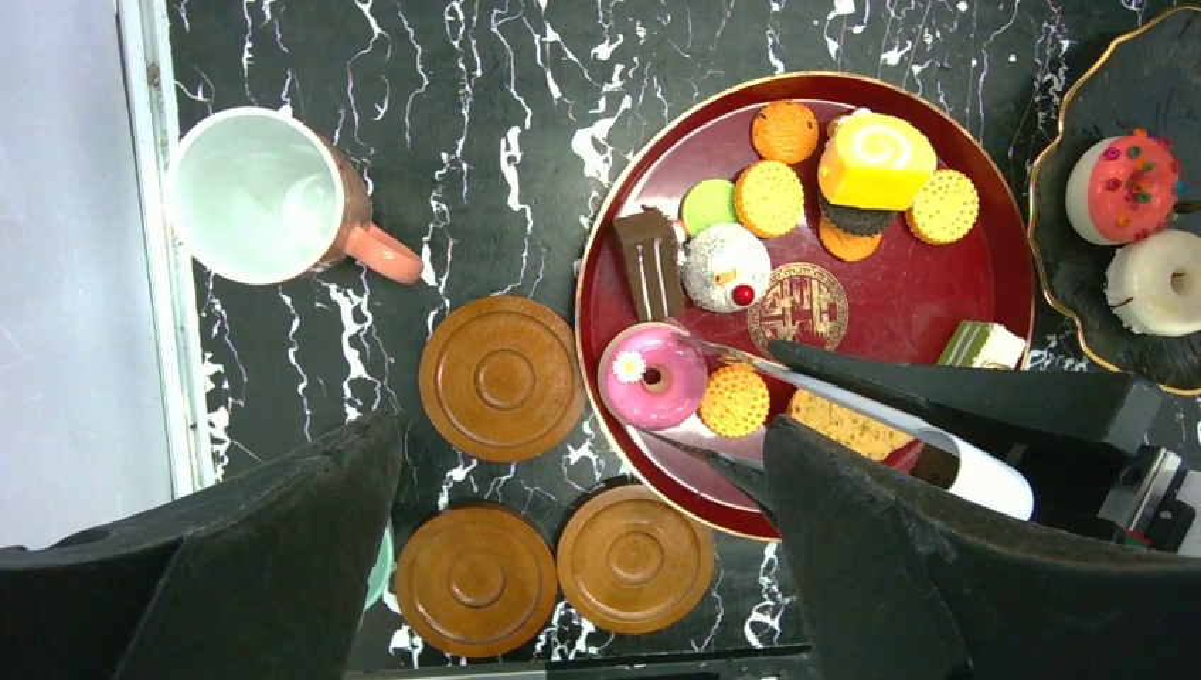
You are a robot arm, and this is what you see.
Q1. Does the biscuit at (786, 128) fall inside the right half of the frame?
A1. Yes

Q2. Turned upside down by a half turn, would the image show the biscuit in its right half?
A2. No

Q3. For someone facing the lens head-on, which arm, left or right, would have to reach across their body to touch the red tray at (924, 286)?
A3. Right

